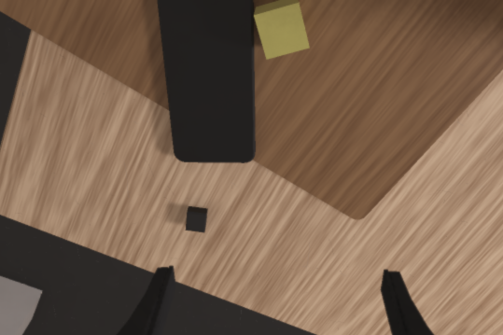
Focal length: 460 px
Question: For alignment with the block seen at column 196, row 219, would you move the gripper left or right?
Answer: left

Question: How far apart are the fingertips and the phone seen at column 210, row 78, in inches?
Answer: Roughly 11.7 in.

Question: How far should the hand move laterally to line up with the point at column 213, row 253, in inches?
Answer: Close to 2.9 in left.

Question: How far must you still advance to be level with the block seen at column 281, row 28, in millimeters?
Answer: 263 mm or so.

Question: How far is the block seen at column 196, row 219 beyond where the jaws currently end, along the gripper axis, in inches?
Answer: 11.2 in forward.

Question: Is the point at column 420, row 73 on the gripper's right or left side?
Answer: The point at column 420, row 73? right.

